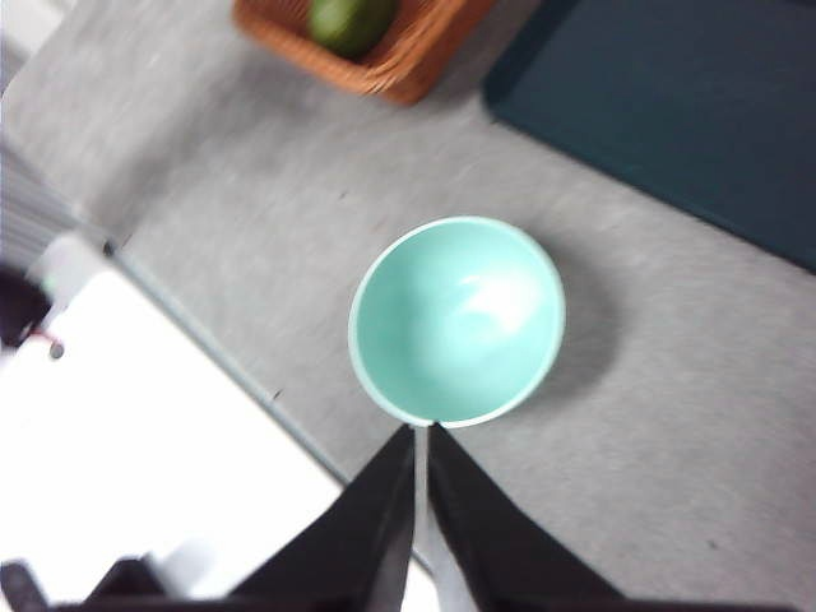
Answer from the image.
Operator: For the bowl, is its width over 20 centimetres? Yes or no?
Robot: no
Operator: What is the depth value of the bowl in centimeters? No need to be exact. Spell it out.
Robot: thirty-six centimetres
